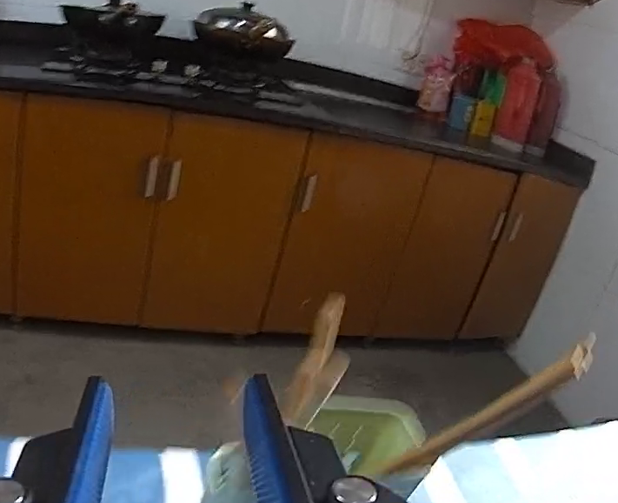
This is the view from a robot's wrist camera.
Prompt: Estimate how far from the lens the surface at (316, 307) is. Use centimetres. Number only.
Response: 174

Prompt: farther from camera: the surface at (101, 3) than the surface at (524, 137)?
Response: No.

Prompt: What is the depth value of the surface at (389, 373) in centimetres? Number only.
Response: 182

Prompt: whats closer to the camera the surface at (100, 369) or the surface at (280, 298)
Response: surface at (100, 369)

